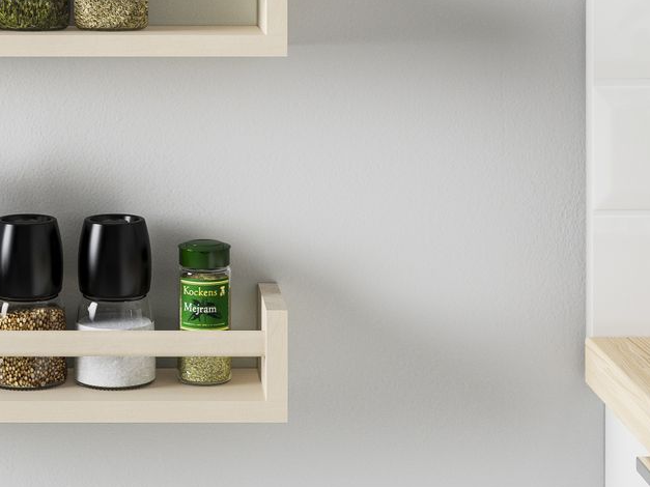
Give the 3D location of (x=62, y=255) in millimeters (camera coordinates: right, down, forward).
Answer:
(-308, 14, 1504)

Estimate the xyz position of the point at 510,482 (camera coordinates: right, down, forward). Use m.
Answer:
(0.23, 0.30, 1.62)

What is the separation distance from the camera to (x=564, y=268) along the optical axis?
1.60m

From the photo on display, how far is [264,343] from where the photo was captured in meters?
1.41

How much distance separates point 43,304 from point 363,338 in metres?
0.40

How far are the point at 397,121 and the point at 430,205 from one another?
0.36 ft

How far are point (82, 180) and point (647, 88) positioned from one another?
0.69 meters

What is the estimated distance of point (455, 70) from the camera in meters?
1.56

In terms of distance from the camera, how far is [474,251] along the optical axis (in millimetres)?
1591

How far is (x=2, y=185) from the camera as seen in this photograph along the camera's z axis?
1.54 m

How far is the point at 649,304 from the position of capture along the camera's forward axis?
1.57 metres

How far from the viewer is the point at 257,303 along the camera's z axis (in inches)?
61.8

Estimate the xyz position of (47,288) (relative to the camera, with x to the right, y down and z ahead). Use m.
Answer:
(-0.31, 0.05, 1.45)

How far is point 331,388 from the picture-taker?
5.24 ft

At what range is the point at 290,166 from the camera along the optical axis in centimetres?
157

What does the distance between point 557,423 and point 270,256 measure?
1.37 ft

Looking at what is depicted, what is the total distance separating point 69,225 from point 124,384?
23cm

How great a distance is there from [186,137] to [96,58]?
0.14 meters
